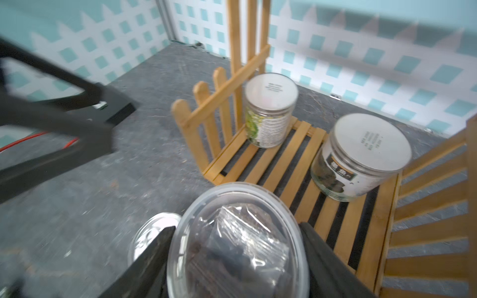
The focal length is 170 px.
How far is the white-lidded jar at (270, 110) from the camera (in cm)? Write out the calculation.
Physical size ≈ 7.4 cm
Edges: (245, 110), (292, 110)
Size in the image = 292 − 245 = 47 px
Distance from the camera = focal length × physical size ÷ size in the image = 170 × 7.4 ÷ 47 = 26.8 cm
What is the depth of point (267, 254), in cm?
8.2
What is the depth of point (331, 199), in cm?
26.9
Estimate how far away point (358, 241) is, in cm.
24.4
